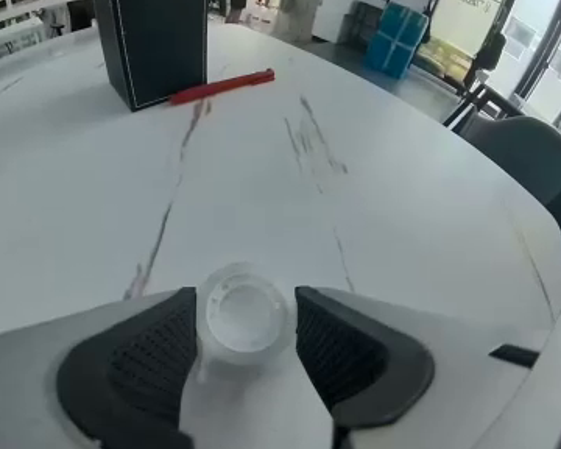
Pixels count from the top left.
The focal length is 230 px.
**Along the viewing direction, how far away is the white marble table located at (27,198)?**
about 10.9 cm

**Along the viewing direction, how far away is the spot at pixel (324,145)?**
about 20.8 cm

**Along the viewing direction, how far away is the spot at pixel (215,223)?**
about 14.2 cm

